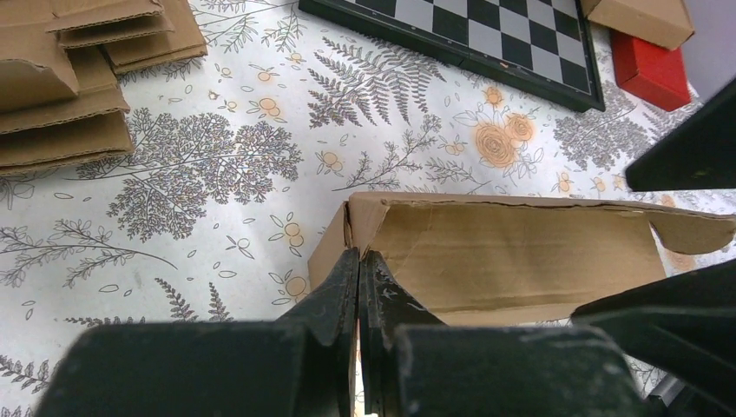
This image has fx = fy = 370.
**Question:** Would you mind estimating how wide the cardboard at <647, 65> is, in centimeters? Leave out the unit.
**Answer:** 8.6

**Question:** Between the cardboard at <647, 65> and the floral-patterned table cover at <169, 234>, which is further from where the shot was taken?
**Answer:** cardboard

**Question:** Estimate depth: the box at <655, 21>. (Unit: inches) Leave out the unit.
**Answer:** 16.3

